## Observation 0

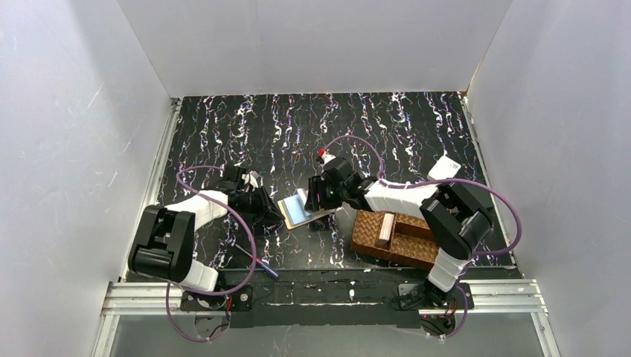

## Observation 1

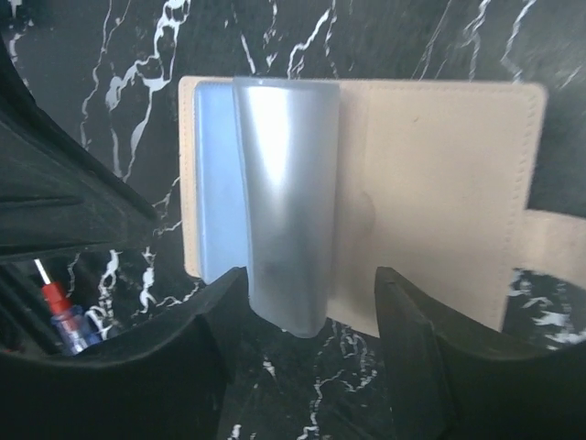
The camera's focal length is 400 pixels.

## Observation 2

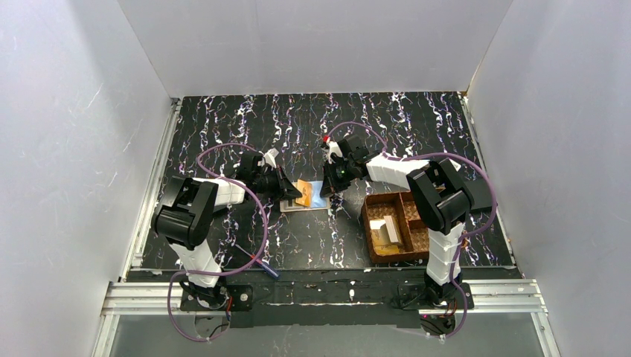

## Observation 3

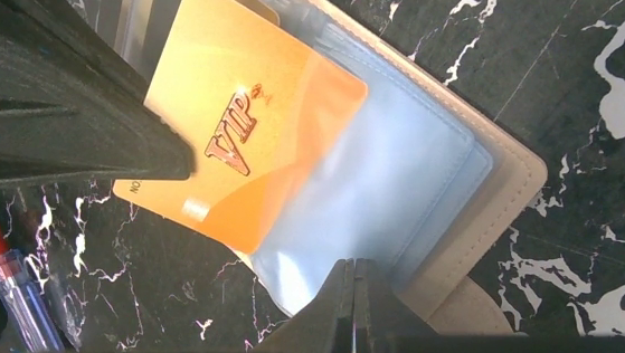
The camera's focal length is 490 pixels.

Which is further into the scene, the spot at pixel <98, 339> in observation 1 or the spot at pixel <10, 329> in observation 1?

The spot at pixel <10, 329> in observation 1.

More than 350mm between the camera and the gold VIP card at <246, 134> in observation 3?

No.

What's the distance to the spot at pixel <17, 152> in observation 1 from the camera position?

About 164mm.

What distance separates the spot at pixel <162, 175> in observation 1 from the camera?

About 226mm.

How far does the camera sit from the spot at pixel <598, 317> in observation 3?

About 115mm.

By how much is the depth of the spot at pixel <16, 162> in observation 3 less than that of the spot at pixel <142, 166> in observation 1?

79mm.

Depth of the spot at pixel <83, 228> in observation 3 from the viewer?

About 274mm.

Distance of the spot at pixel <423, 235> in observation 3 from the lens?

About 137mm.

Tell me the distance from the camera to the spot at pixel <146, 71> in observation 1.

About 216mm.

